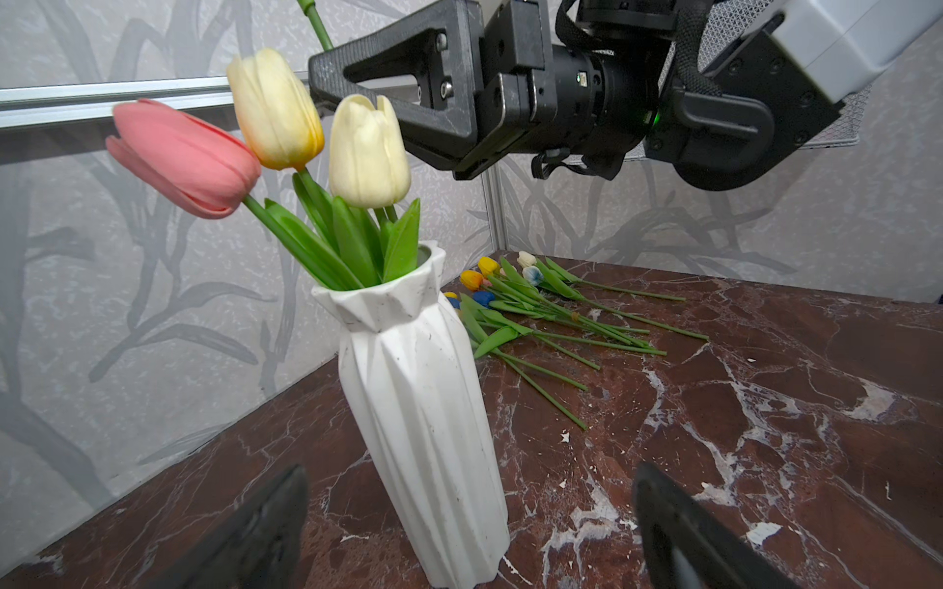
> The cream tulip at column 371, row 176 less wide than 1 cm? Write 1 for yes and 0 for no.
0
> Let me know the depth of the pink artificial tulip at column 181, row 154.
12.3 cm
> width check, the pink artificial tulip at column 181, row 154 vs 1 cm: is it wider
Write 1 for yes and 0 for no.
1
> Tell me which of the cream tulip at column 371, row 176 and the white faceted vase is more distant from the lens.
the white faceted vase
